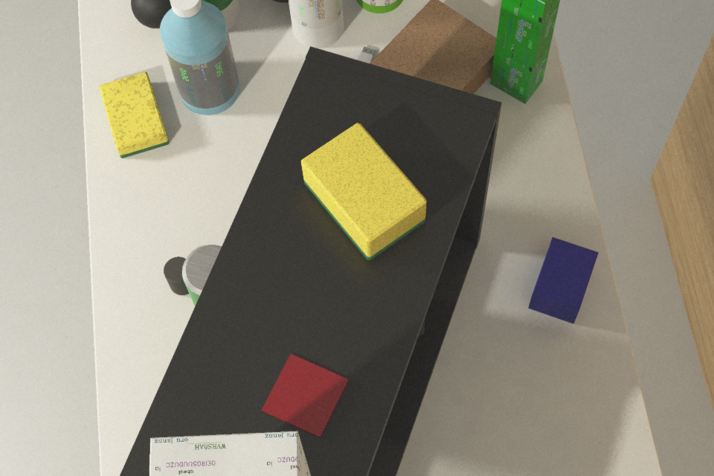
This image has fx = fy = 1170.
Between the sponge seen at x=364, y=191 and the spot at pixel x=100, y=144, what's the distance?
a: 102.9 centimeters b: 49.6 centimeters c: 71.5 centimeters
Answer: b
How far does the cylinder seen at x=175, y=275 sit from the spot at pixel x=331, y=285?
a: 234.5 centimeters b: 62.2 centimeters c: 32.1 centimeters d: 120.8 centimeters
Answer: c
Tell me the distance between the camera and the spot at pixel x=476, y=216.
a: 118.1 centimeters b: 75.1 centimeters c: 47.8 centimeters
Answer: a
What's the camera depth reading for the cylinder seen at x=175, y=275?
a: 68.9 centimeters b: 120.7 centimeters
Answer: b
